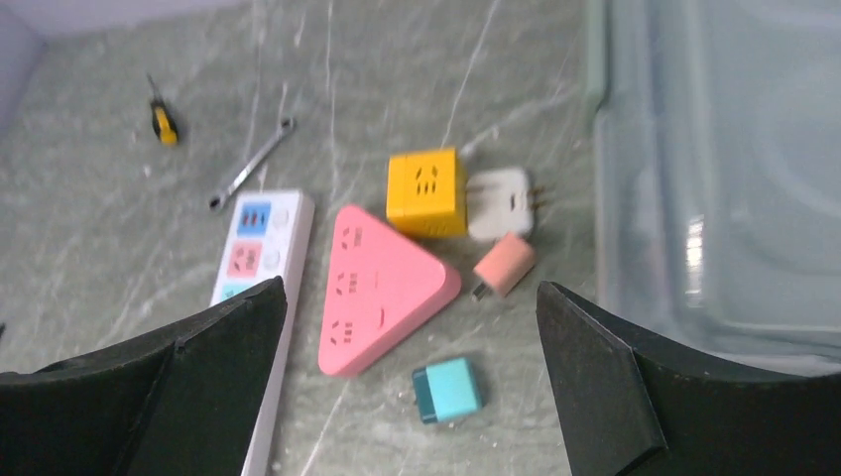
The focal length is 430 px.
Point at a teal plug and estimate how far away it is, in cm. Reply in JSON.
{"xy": [448, 389], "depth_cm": 32.2}
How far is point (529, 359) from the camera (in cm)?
34.0
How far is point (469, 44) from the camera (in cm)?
46.7
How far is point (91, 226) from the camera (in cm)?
53.2
